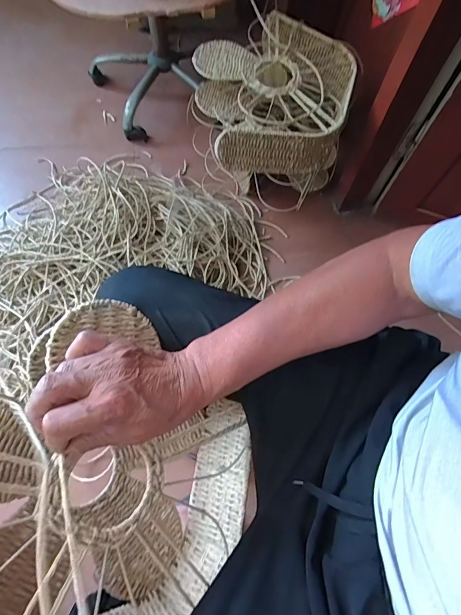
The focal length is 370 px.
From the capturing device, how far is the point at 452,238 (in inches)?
11.98

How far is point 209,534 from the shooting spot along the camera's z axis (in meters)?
0.462

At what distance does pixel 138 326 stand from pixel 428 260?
0.949 ft

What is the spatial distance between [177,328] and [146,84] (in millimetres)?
977

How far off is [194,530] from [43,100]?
123.4cm

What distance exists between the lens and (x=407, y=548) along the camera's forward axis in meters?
0.289

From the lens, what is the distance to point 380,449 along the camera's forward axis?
1.158 feet

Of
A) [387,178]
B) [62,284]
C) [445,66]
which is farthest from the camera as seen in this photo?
[387,178]

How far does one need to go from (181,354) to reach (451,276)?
0.248m

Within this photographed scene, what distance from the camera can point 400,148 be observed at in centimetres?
84.5

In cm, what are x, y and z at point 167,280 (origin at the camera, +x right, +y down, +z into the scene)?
(-7.5, -3.2, 42.9)

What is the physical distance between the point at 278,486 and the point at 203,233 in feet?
2.105

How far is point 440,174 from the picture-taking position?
3.023 feet

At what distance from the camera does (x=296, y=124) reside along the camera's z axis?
720 millimetres

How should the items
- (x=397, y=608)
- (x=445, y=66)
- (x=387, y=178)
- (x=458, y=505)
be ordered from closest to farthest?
(x=458, y=505) → (x=397, y=608) → (x=445, y=66) → (x=387, y=178)

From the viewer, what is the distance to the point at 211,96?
831 millimetres

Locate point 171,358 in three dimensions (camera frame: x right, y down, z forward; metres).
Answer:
(-0.058, 0.049, 0.358)

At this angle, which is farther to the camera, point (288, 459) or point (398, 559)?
point (288, 459)

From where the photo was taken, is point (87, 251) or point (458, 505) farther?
point (87, 251)

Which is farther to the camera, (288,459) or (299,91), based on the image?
(299,91)

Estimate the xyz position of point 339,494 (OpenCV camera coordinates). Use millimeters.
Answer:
(107, 184, 367)

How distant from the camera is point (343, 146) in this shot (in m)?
0.971

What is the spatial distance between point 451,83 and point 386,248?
2.092ft
